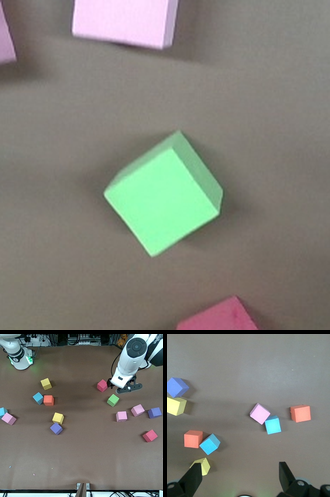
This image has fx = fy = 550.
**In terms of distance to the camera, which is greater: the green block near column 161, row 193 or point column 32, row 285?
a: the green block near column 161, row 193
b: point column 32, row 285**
b

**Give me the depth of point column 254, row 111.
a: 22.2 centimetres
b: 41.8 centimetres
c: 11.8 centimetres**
b

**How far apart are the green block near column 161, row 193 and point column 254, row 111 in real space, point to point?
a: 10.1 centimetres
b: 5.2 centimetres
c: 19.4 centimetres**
a

